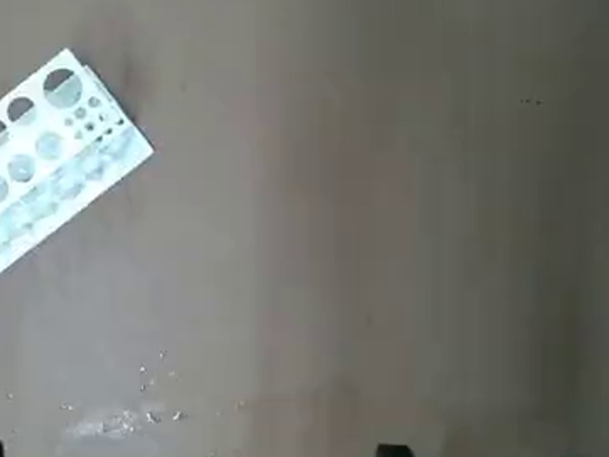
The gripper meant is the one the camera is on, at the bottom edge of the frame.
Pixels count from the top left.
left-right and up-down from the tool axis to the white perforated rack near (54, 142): left 136 millimeters, up 84 millimeters
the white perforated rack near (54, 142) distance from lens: 518 millimeters
